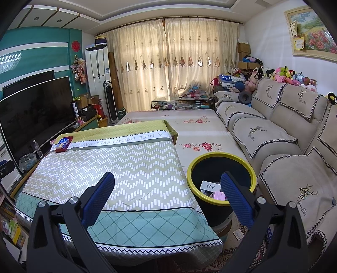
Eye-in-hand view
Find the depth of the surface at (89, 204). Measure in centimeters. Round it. 6
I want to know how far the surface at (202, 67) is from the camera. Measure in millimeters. 2420
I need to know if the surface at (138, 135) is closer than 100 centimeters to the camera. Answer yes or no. Yes.
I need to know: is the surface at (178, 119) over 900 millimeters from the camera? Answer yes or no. Yes.
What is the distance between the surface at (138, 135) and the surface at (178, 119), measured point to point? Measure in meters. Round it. 1.59
